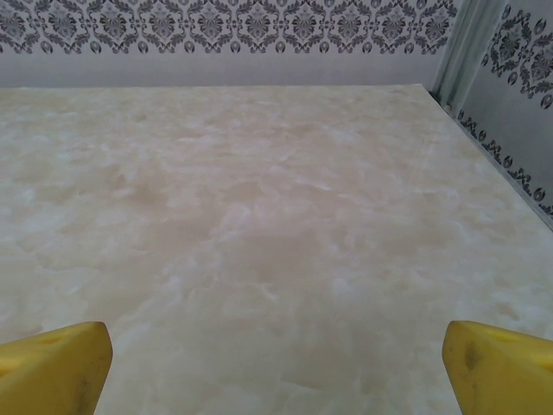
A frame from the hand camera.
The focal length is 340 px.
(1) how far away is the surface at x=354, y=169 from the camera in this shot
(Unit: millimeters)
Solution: 331 mm
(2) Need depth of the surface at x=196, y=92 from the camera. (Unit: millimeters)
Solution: 439 mm
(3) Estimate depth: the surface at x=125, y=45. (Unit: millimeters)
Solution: 432 mm
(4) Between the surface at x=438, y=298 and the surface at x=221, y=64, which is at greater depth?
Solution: the surface at x=221, y=64
